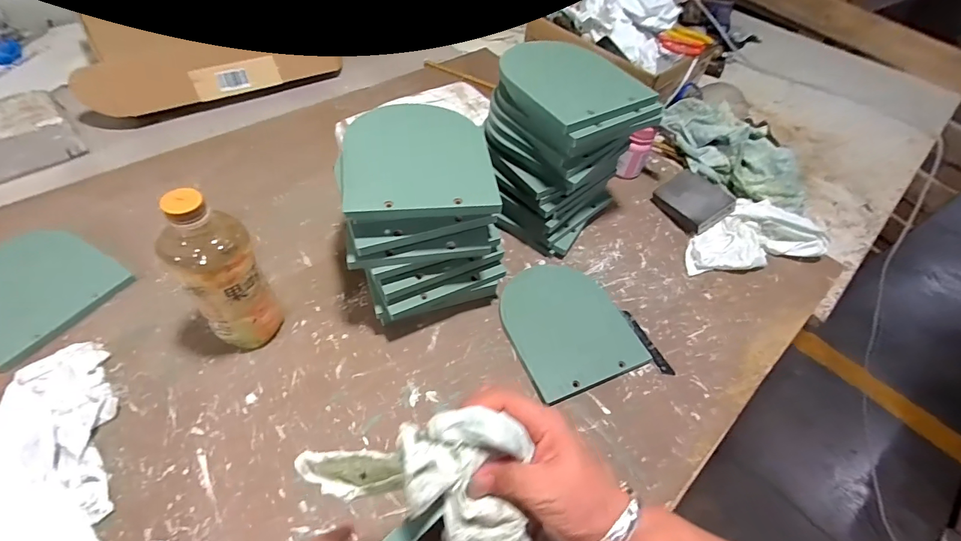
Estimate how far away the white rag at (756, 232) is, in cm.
61.7
